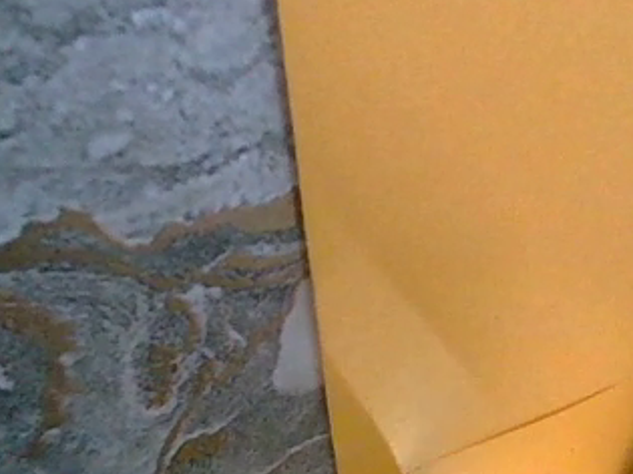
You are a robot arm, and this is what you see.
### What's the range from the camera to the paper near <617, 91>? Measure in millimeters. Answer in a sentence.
The paper near <617, 91> sits about 79 mm away.

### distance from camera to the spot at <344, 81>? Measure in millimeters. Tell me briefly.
Roughly 66 mm from the viewpoint.

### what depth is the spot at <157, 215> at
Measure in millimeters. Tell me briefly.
64 mm, roughly.

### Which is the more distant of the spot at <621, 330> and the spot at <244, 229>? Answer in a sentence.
The spot at <621, 330> is further away.

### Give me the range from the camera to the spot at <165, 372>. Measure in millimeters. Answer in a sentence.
It's roughly 69 mm from the lens.

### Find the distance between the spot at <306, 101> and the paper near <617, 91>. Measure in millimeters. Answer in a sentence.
My estimate is 35 mm.

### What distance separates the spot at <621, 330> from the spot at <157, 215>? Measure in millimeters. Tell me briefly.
About 58 mm, straight-line.

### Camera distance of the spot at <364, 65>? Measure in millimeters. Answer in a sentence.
That's 67 mm.

